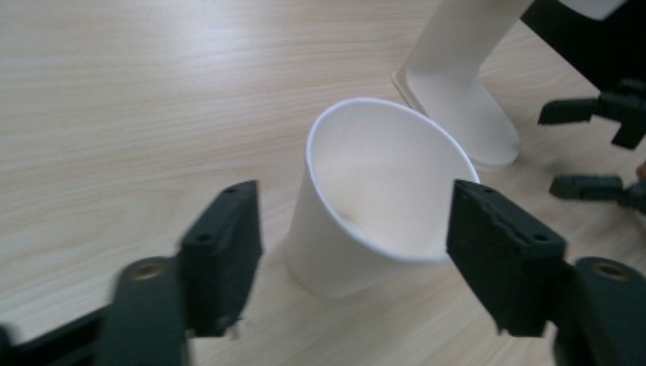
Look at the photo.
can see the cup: yes
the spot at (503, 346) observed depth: 204mm
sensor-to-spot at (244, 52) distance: 280mm
